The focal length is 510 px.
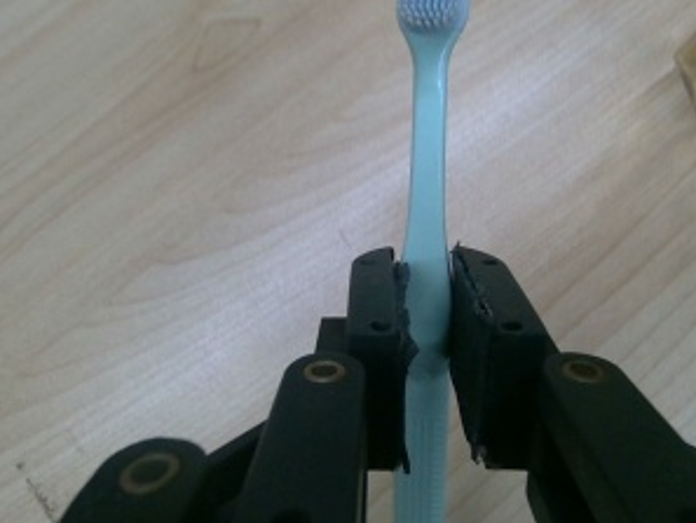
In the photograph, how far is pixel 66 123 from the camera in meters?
0.198

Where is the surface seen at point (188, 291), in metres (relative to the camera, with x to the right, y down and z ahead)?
(-0.058, 0.011, 0.188)

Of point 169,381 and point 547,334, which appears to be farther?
point 169,381

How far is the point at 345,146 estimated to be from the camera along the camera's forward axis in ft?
0.622

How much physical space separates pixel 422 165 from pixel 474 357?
3.6 centimetres

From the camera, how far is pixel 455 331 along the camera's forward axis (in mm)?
94

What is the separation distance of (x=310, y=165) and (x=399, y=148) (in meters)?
0.033

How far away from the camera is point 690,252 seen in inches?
6.91

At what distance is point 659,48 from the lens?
184 mm

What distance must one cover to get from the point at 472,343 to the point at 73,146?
0.581 ft

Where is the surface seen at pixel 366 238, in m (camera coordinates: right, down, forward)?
(0.007, -0.009, 0.185)

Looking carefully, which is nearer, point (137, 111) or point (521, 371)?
point (521, 371)

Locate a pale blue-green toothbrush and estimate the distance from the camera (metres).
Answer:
(427, 146), 0.093 metres

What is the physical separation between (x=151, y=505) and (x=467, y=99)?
0.172 meters

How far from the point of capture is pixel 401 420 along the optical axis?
0.081m

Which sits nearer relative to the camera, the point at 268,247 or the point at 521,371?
the point at 521,371

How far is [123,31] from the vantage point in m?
0.200

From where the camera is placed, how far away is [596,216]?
17.9cm
